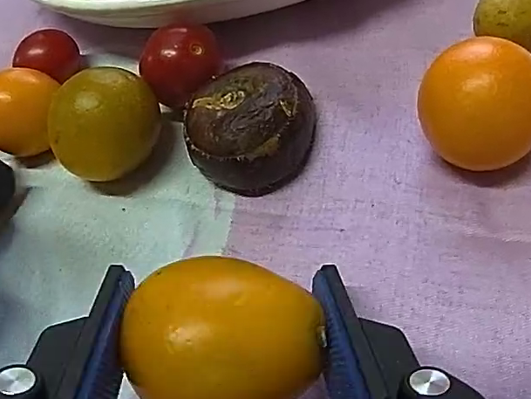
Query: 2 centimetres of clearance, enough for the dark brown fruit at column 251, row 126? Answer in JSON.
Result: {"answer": false}
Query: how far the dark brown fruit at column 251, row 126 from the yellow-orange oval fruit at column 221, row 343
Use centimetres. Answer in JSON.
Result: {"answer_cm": 7.4}
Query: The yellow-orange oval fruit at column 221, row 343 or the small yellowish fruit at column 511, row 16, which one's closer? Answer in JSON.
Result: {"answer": "yellow-orange oval fruit"}
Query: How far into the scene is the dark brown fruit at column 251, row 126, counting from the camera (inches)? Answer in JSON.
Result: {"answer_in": 6.1}
